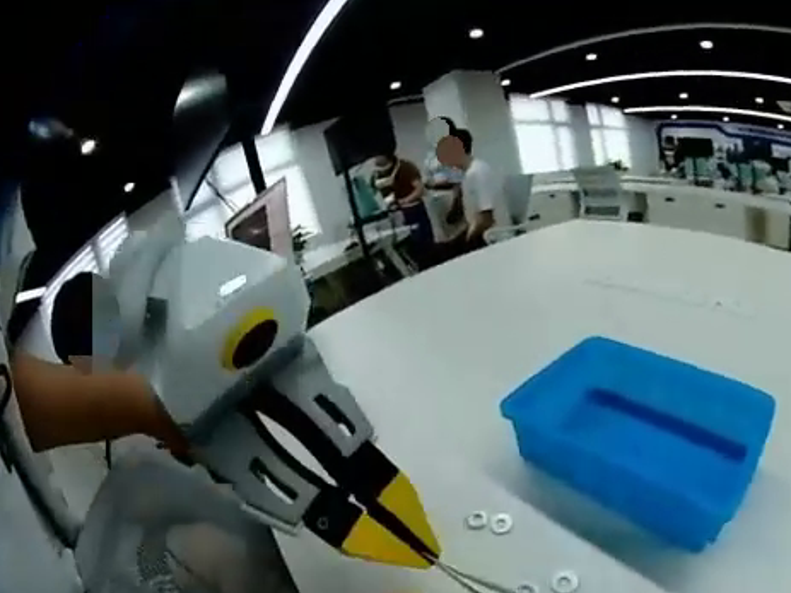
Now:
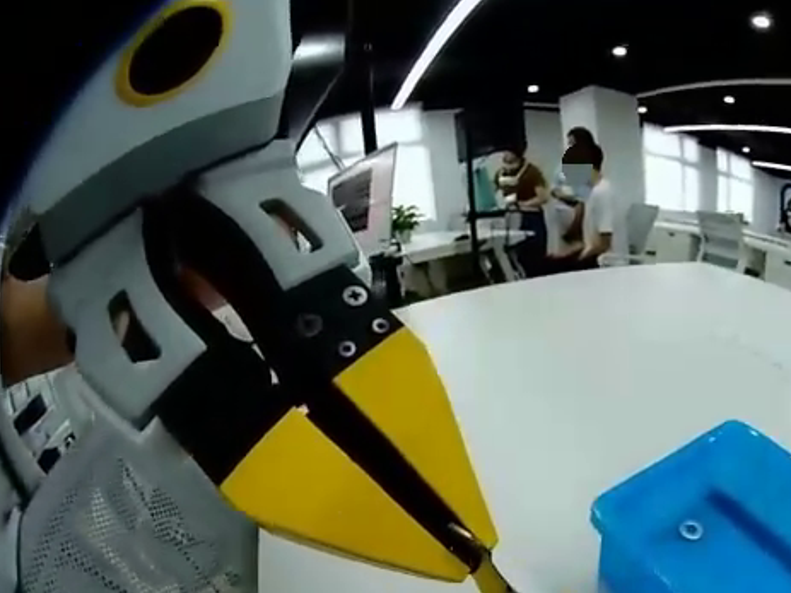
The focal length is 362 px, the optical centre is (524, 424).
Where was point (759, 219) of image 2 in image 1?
[638, 163]
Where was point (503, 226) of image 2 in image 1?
[388, 226]
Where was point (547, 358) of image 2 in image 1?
[454, 333]
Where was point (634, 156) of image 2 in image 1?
[504, 129]
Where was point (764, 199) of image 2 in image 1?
[640, 142]
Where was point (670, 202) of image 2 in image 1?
[546, 164]
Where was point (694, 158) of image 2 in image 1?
[564, 117]
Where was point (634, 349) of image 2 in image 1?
[523, 309]
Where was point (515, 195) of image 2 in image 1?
[393, 195]
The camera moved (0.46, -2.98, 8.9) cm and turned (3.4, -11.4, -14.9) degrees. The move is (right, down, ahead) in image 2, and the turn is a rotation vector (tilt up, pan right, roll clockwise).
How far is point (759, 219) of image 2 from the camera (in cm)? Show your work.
In image 1: (638, 163)
Lens distortion: too large to triangulate
Estimated depth: about 419.9 cm
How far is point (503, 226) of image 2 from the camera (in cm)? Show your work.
In image 1: (388, 226)
Lens distortion: too large to triangulate
Estimated depth: about 207.4 cm
